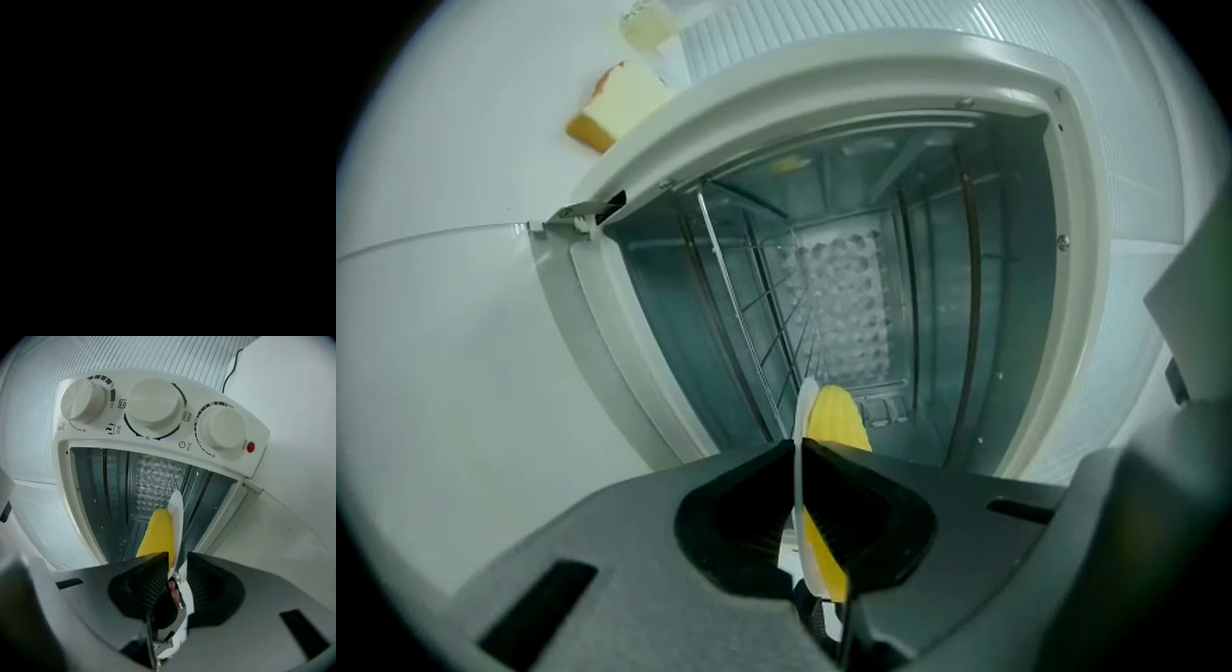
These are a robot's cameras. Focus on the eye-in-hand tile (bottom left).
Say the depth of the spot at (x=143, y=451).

Somewhere near 3.4 inches.

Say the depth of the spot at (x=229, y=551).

Somewhere near 5.9 inches.

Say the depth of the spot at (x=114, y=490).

Somewhere near 11.4 inches.

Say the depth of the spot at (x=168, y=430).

Somewhere near 2.9 inches.

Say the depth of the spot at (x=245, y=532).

Somewhere near 5.0 inches.

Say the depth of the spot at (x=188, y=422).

Somewhere near 2.8 inches.

